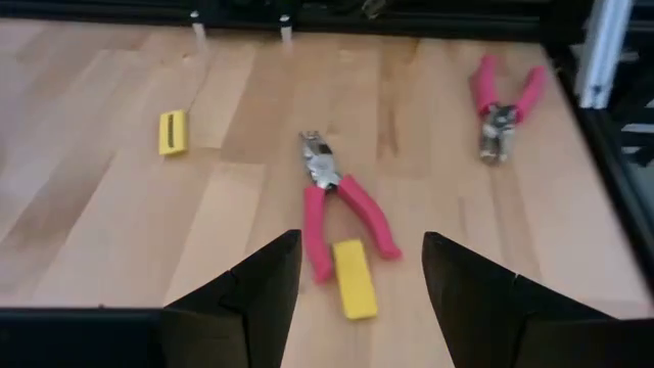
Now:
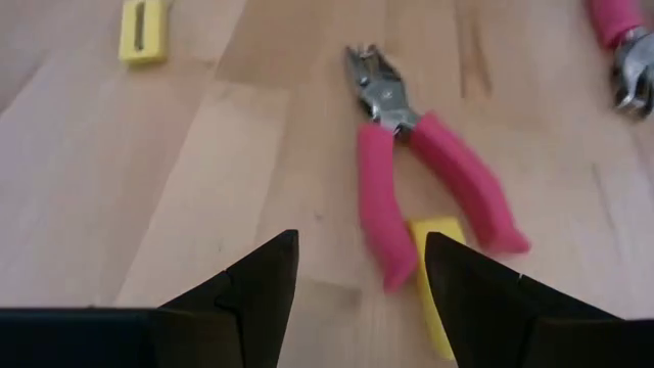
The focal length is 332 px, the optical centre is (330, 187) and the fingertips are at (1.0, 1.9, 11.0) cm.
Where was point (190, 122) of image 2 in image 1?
[204, 190]
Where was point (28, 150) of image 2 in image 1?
[109, 215]
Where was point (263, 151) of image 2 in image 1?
[248, 206]
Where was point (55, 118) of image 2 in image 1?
[123, 193]
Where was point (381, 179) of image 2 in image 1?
[314, 219]
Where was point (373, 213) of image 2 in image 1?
[309, 239]
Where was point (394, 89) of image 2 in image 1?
[328, 160]
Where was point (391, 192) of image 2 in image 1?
[320, 226]
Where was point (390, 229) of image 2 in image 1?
[318, 248]
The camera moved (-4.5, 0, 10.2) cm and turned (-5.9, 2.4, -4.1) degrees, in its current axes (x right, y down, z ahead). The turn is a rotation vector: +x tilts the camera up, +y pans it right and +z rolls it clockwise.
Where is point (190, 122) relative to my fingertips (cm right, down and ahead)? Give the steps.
Match in image 1: (204, 190)
Lens distortion: small
Corrected for the turn = (204, 190) rotated by (5.9, -2.4, 4.1) degrees = (188, 146)
Shift in y = 146 - 122 = 24 px
Pixels from centre = 146 - 187 = -41 px
Depth = (focal length × move down - pixels from centre × move ahead) / shift = (332 × 0 - (-41) × 10.2) / 24 = (0 - (-418.2)) / 24 = 418.2 / 24 = 17.4 cm
Right of the camera = (x - centre x) × depth / focal length = (190 - 330) × 17.4 / 332 = -7.3 cm
Down from the camera = (y - centre y) × depth / focal length = (122 - 187) × 17.4 / 332 = -3.4 cm
From the fingertips = (right, down, depth) - fingertips = (-7.3, -3.4, 17.4) - (1.0, 1.9, 11.0) = (-8.3, -5.3, 6.4) cm
Between the fingers? no
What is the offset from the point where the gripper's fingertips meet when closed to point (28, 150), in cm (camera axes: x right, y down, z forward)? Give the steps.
Match in image 1: (109, 215)
Lens distortion: small
Corrected for the turn = (109, 215) rotated by (5.9, -2.4, 4.1) degrees = (88, 164)
Shift in x = 88 - 28 = 60 px
Pixels from centre = 88 - 330 = -242 px
Depth = (focal length × move right - pixels from centre × move ahead) / shift = (332 × (-4.5) - (-242) × 10.2) / 60 = (-1494 - (-2468.4)) / 60 = 974.4 / 60 = 16.2 cm
Right of the camera ≈ -14.9 cm
Down from the camera ≈ -1.8 cm
From the fingertips = (right, down, depth) - fingertips = (-14.9, -1.8, 16.2) - (1.0, 1.9, 11.0) = (-15.9, -3.7, 5.2) cm
Between the fingers? no
